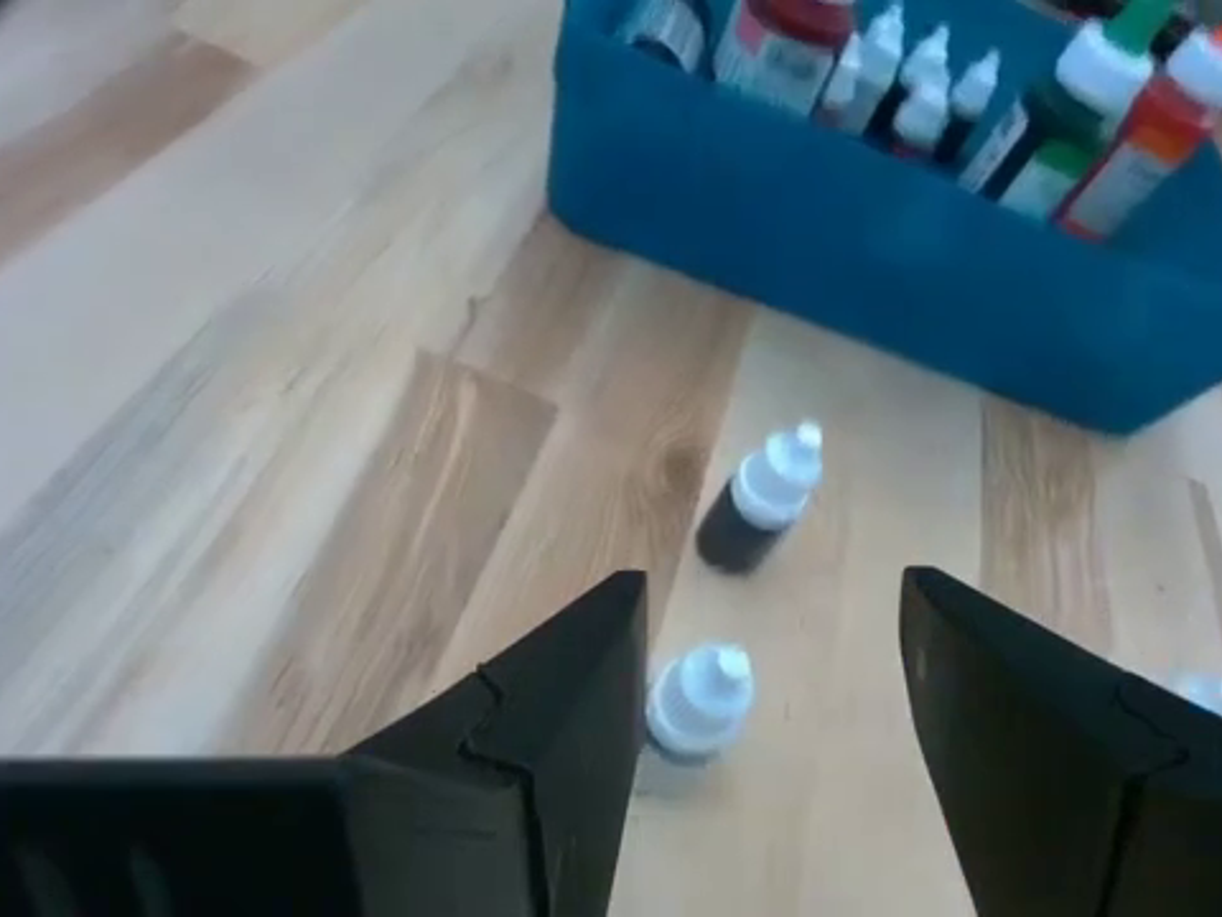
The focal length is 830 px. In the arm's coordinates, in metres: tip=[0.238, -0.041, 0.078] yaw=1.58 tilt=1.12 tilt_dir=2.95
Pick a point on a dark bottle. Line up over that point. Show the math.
Dark bottle: at (754, 513)
Where the gripper would land: (598, 822)
Offset right in the picture ~ 0.023 m
Offset up in the picture ~ 0.065 m
Picture right, in the arm's axes = (cos(yaw), sin(yaw)) = (cos(1.58), sin(1.58)) = (-0.009, 1.000)
Picture up, in the arm's axes = (-sin(yaw), cos(yaw)) = (-1.000, -0.009)
Move = offset right * picture right + offset up * picture up = 0.023 * (-0.009, 1.000) + 0.065 * (-1.000, -0.009) = (-0.065, 0.022) m
New position = tip + move = (0.238, -0.041) + (-0.065, 0.022) = (0.173, -0.019) m
Distance to move = sqrt((-0.065)**2 + 0.022**2) = 0.069 m
Lined up before moving (within 0.02 m)? 0.069 >= 0.02, so no
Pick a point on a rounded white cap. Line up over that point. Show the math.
Rounded white cap: at (1205, 67)
Where the gripper would land: (598, 822)
Offset right in the picture ~ 0.175 m
Offset up in the picture ~ 0.258 m
Picture right, in the arm's axes = (cos(yaw), sin(yaw)) = (cos(1.58), sin(1.58)) = (-0.009, 1.000)
Picture up, in the arm's axes = (-sin(yaw), cos(yaw)) = (-1.000, -0.009)
Move = offset right * picture right + offset up * picture up = 0.175 * (-0.009, 1.000) + 0.258 * (-1.000, -0.009) = (-0.260, 0.173) m
New position = tip + move = (0.238, -0.041) + (-0.260, 0.173) = (-0.022, 0.132) m
Distance to move = sqrt((-0.260)**2 + 0.173**2) = 0.312 m
Lined up before moving (within 0.02 m)? 0.312 >= 0.02, so no
